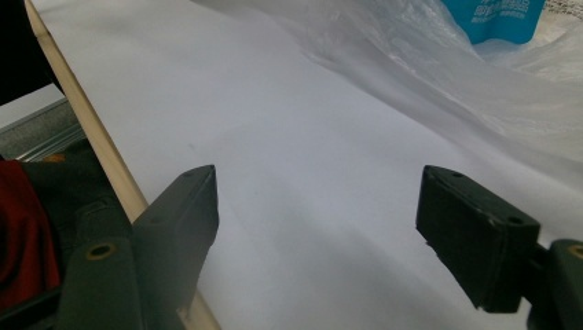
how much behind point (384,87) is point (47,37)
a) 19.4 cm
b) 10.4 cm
b
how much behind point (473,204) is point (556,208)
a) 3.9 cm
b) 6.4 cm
b
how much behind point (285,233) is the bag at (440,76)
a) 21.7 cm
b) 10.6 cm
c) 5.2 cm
c
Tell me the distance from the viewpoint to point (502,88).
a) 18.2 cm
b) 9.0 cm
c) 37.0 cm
a
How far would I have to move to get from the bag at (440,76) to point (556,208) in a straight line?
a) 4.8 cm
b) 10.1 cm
b
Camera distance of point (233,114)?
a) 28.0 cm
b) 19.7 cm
b
